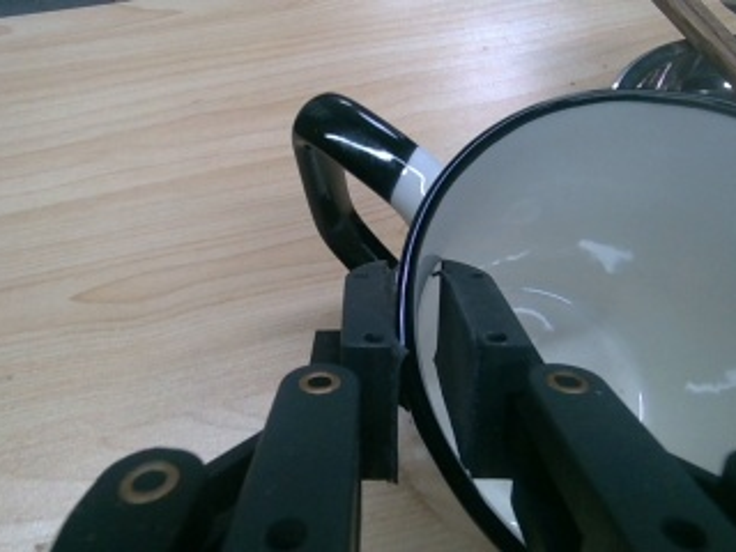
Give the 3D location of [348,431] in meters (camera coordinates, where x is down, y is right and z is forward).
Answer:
(0.020, -0.002, 0.063)

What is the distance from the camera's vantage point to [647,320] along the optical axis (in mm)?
150

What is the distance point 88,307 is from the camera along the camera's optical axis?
0.181 metres

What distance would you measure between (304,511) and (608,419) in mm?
40

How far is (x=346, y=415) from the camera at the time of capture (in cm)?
6.6

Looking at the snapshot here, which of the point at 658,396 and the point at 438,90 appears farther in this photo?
the point at 438,90

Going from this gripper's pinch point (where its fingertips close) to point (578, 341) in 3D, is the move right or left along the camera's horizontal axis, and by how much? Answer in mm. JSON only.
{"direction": "right", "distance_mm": 59}

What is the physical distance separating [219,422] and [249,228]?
0.077m

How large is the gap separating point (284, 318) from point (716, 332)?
0.438 ft

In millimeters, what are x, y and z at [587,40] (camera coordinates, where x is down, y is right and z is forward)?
(-129, 120, 271)

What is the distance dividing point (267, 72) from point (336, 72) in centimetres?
3.4

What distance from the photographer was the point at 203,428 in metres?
0.162

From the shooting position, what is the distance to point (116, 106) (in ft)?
0.760

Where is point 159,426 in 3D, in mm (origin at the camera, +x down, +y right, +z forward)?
(49, -68, 161)

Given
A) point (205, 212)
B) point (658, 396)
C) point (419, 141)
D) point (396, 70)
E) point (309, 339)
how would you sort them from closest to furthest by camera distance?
point (658, 396) → point (309, 339) → point (205, 212) → point (419, 141) → point (396, 70)

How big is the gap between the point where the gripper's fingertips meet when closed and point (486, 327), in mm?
35

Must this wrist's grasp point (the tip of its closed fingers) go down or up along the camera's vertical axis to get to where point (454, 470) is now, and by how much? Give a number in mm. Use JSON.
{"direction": "down", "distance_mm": 24}

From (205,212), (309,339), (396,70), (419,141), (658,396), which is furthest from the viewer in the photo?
(396,70)

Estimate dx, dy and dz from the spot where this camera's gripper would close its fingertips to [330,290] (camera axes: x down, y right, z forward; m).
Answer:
(-0.002, -0.023, 0.075)

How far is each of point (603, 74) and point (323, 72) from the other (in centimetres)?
14.5

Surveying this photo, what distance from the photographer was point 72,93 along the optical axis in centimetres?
23.5

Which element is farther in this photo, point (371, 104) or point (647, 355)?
point (371, 104)

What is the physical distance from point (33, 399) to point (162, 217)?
0.080m

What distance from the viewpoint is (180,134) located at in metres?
0.225

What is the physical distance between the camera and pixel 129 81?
9.45 inches

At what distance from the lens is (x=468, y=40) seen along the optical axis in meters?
0.267

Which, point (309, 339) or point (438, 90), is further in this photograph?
point (438, 90)
